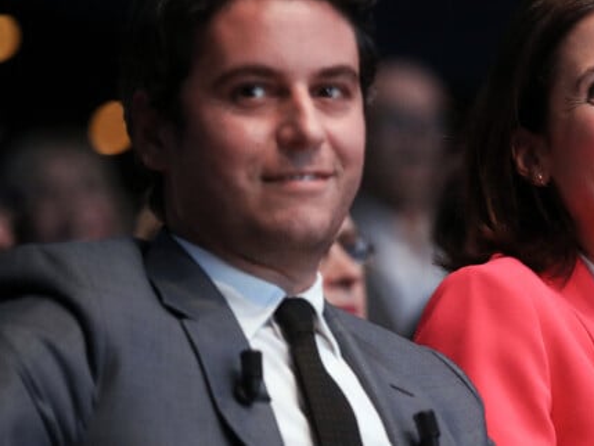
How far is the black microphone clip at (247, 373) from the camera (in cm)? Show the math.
Edge pixels: (247, 349), (250, 405)
True size ≈ 7.7 cm
Apparent size = √((250 - 247)² + (405 - 349)²) = 56 px
Focal length ≈ 2680 px
Depth = focal length × true size / apparent size = 2680 × 7.7 / 56 = 368.5 cm
